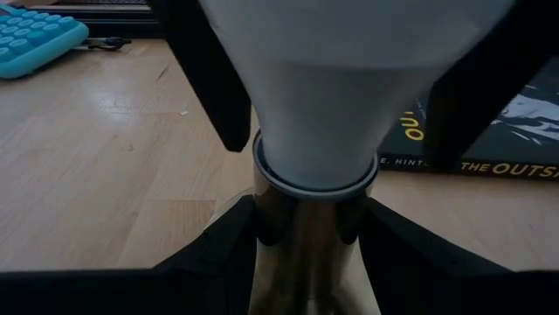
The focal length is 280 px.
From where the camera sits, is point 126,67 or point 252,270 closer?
point 252,270

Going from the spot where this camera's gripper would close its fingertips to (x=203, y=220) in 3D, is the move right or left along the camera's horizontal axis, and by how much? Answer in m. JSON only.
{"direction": "left", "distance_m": 0.054}

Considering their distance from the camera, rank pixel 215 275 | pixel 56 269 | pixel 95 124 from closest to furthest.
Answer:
pixel 215 275 < pixel 56 269 < pixel 95 124

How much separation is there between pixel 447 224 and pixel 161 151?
0.194m

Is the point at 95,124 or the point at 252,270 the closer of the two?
the point at 252,270

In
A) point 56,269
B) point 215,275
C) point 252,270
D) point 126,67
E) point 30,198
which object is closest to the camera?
point 215,275

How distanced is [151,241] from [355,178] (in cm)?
12.2

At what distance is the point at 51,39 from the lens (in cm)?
30.0

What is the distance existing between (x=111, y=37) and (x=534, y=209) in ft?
1.513

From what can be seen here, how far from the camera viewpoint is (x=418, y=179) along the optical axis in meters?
0.186

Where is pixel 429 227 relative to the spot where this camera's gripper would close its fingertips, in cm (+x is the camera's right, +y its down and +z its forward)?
(7.4, 2.0, 5.0)

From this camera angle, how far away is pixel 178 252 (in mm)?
65

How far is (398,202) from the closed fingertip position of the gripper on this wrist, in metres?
0.088

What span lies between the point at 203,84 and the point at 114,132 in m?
0.196

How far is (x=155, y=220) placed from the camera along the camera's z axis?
16.0cm

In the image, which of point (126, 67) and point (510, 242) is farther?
point (126, 67)

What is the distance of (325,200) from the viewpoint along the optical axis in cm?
7.2

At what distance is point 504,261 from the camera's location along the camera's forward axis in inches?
5.72

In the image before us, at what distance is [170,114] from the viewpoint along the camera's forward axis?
0.245 meters

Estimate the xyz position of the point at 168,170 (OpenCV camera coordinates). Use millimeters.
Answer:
(-77, 8, 192)

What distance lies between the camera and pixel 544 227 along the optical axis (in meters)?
0.162

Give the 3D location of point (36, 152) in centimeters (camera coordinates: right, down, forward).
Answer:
(-17.7, -0.4, 20.2)

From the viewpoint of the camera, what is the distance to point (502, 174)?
7.16 inches

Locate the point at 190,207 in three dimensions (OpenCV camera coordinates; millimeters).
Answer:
(-54, 29, 167)

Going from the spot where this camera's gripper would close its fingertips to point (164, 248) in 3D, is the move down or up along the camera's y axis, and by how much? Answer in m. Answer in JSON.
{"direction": "down", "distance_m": 0.028}

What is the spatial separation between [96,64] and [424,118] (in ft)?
1.137

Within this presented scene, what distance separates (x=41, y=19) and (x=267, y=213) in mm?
398
